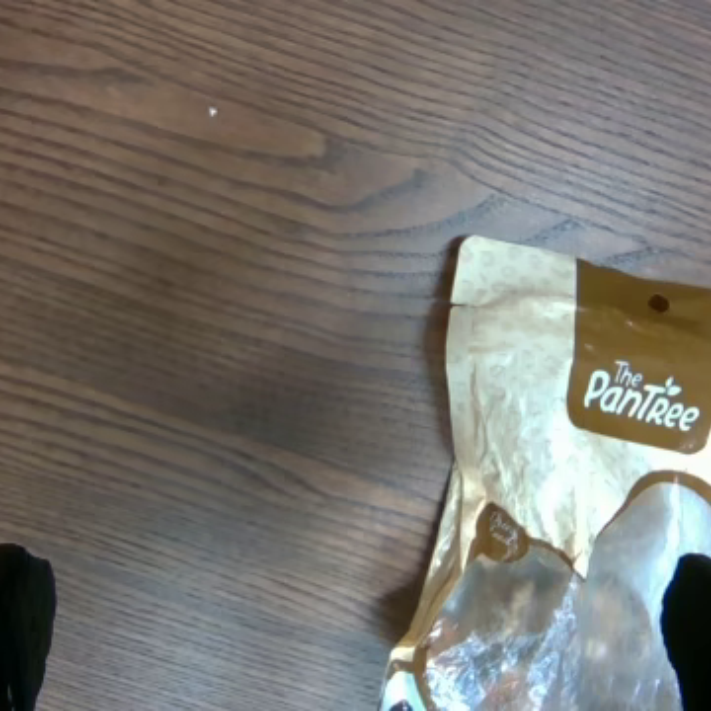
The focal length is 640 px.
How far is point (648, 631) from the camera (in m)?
0.24
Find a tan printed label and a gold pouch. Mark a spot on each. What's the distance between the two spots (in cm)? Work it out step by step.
Tan printed label: pixel (660, 348), depth: about 22.8 cm
Gold pouch: pixel (638, 384), depth: about 22.8 cm
Gap in the image plane: about 1.5 cm
Depth gap = 22.8 - 22.8 = 0.0 cm
Straight-line distance = sqrt(gap in the image plane^2 + depth gap^2) = sqrt(1.5^2 + 0.0^2) = 1.5 cm
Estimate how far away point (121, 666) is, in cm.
27.7
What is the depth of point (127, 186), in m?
0.25
